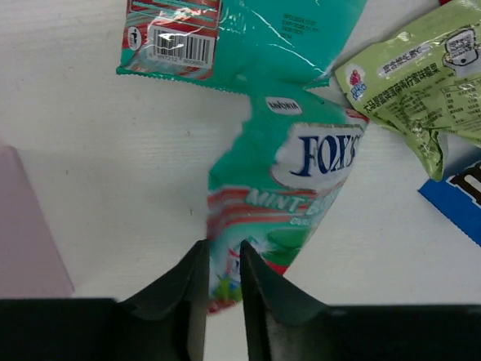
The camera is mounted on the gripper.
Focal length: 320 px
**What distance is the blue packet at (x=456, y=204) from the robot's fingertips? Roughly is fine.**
The separation between the fingertips and the blue packet at (x=456, y=204) measures 18 centimeters.

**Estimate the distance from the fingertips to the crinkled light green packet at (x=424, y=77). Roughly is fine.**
The distance separating the crinkled light green packet at (x=424, y=77) from the fingertips is 16 centimeters.

